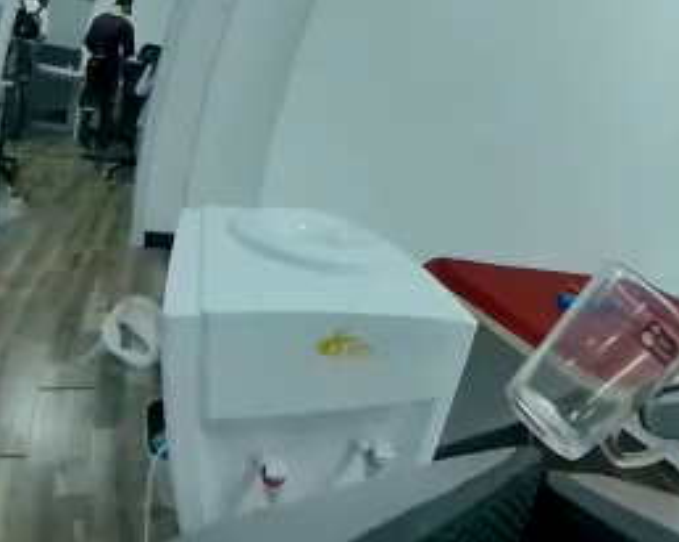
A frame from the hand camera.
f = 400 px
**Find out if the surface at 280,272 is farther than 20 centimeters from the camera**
Yes

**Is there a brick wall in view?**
No

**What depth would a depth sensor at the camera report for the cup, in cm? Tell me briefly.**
Around 16.6 centimeters.

